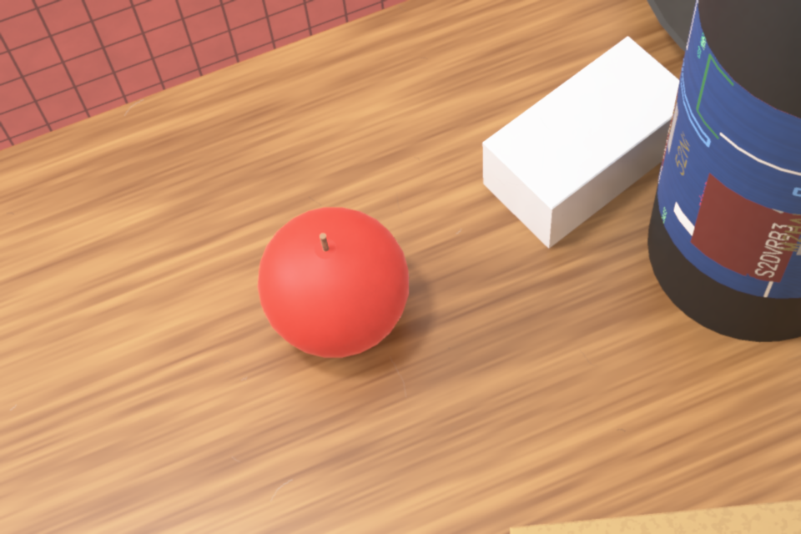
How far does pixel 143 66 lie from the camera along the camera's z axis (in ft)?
3.415

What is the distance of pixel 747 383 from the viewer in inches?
20.51

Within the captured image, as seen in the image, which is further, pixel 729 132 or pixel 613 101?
pixel 613 101

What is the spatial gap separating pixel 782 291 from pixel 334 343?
0.169 metres

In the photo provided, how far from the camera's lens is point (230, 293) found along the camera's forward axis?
55.4 cm

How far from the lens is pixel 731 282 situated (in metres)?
0.493

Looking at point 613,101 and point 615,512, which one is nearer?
point 615,512

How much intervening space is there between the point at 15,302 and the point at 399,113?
186 mm

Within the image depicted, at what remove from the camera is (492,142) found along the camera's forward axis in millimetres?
541

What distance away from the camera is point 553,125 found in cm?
54.3

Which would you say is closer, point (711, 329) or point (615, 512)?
point (615, 512)

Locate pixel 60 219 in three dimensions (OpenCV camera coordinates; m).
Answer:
(-0.149, -0.021, 0.576)

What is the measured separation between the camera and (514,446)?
51.5cm

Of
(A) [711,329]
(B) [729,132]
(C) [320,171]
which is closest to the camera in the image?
(B) [729,132]

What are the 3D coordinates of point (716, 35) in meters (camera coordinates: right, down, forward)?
(0.096, -0.070, 0.400)

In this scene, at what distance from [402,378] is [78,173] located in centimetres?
17.7

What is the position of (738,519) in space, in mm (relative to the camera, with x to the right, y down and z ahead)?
(121, 90, 472)

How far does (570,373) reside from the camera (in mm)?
528

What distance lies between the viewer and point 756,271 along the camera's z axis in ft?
1.572

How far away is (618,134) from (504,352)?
0.330 feet

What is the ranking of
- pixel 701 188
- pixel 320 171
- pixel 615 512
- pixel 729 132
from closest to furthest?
pixel 729 132
pixel 701 188
pixel 615 512
pixel 320 171

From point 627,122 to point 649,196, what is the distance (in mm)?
39

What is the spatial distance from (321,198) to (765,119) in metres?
0.224
